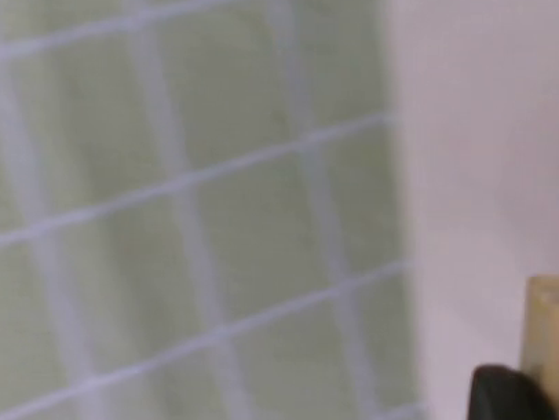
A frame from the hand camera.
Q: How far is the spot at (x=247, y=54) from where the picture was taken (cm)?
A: The spot at (x=247, y=54) sits about 23.3 centimetres away.
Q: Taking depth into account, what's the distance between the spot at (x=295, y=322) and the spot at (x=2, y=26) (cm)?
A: ~11.8 centimetres
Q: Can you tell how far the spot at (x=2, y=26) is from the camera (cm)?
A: Its depth is about 21.1 centimetres.
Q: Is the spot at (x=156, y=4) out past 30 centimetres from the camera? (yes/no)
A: no
